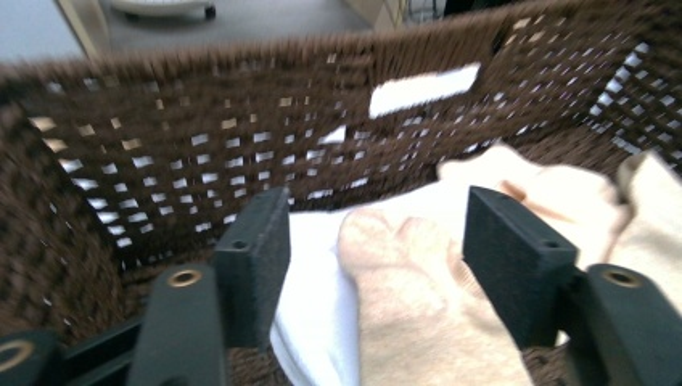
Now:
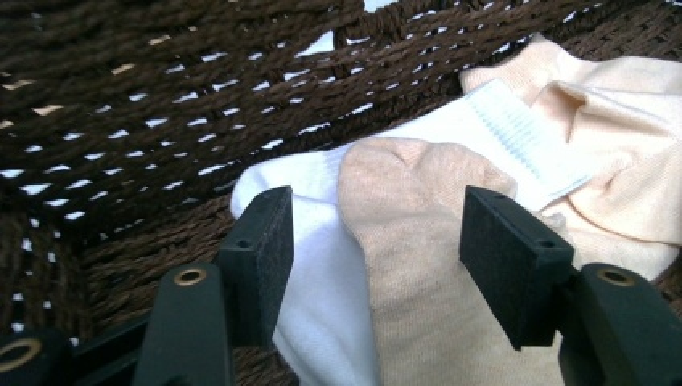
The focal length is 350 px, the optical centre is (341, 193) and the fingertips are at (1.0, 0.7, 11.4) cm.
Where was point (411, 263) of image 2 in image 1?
[390, 299]
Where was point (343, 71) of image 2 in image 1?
[349, 157]
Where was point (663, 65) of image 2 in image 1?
[590, 174]
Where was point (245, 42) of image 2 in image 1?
[284, 131]
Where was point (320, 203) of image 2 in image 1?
[324, 252]
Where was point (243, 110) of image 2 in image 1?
[273, 176]
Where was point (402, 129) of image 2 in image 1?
[389, 202]
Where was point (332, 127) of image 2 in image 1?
[334, 195]
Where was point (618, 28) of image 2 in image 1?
[558, 142]
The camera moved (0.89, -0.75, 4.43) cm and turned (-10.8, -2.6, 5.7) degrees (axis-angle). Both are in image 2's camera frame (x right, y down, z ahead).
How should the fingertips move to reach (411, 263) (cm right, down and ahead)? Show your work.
In image 1: (390, 299)
Lens distortion: small
Without the rotation = (390, 299) rotated by (10.8, 2.6, -5.7) degrees = (411, 225)
Parallax in y = 225 - 263 = -38 px
Pixels from centre = 225 - 193 = 32 px
Depth = (focal length * move down - pixels from centre * move ahead) / parallax = (350 * (-0.75) - 32 * 4.43) / (-38) = (-262.5 - 141.76) / (-38) = -404.26 / (-38) = 10.6 cm
Right of the camera = (x - centre x) * depth / focal length = (411 - 341) * 10.6 / 350 = 2.1 cm
Down from the camera = (y - centre y) * depth / focal length = (263 - 193) * 10.6 / 350 = 2.1 cm
From the fingertips = (right, down, depth) - fingertips = (2.1, 2.1, 10.6) - (1.0, 0.7, 11.4) = (1.1, 1.4, -0.8) cm
Would the fingertips close on that exact spot? maybe
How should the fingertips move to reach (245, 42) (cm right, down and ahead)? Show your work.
In image 1: (284, 131)
Lens distortion: small
Without the rotation = (284, 131) rotated by (10.8, 2.6, -5.7) degrees = (288, 66)
Parallax in x = 288 - 245 = 43 px
Pixels from centre = 288 - 341 = -53 px
Depth = (focal length * move right - pixels from centre * move ahead) / parallax = (350 * 0.89 - (-53) * 4.43) / 43 = (311.5 - (-234.79)) / 43 = 546.29 / 43 = 12.7 cm
Right of the camera = (x - centre x) * depth / focal length = (245 - 341) * 12.7 / 350 = -3.5 cm
Down from the camera = (y - centre y) * depth / focal length = (42 - 193) * 12.7 / 350 = -5.5 cm
From the fingertips = (right, down, depth) - fingertips = (-3.5, -5.5, 12.7) - (1.0, 0.7, 11.4) = (-4.5, -6.2, 1.3) cm
Would the fingertips close on that exact spot? no
